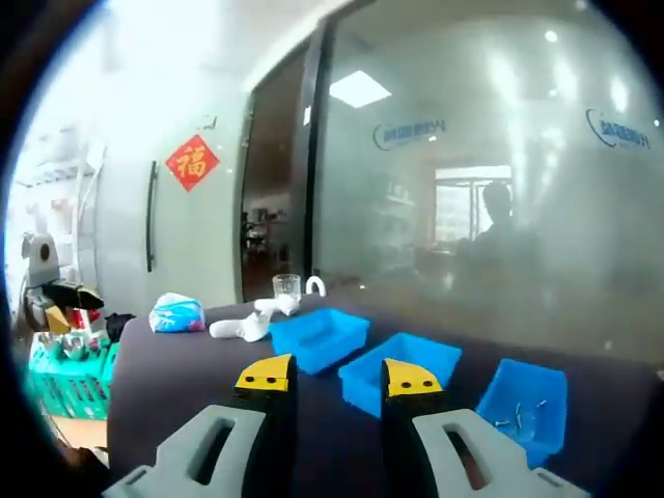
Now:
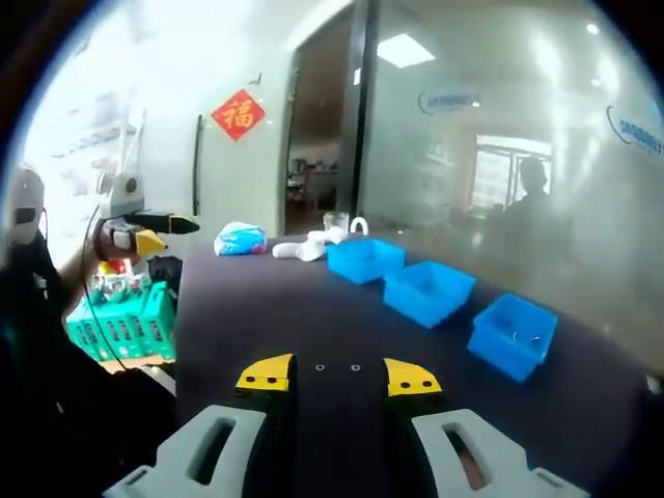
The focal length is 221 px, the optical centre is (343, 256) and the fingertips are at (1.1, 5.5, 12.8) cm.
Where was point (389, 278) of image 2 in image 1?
[347, 374]
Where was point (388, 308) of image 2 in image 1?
[351, 410]
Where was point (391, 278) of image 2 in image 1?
[351, 374]
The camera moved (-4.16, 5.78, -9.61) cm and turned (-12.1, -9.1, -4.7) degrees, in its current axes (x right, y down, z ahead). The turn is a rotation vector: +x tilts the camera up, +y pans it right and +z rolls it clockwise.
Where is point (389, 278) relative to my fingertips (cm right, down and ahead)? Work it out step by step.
In image 1: (347, 374)
Lens distortion: too large to triangulate
Estimated depth ≈ 37.1 cm
Right of the camera ≈ 7.9 cm
Down from the camera ≈ 3.9 cm
Offset = (right, down, depth) - fingertips = (7.9, 3.9, 37.1) - (1.1, 5.5, 12.8) = (6.8, -1.6, 24.3) cm
If I closed now, would that point be between the fingertips? no
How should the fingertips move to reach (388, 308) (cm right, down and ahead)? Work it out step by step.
In image 1: (351, 410)
Lens distortion: too large to triangulate
Estimated depth ≈ 36.4 cm
Right of the camera ≈ 7.7 cm
Down from the camera ≈ 9.0 cm
Offset = (right, down, depth) - fingertips = (7.7, 9.0, 36.4) - (1.1, 5.5, 12.8) = (6.6, 3.5, 23.6) cm
If I closed now, would that point be between the fingertips? no
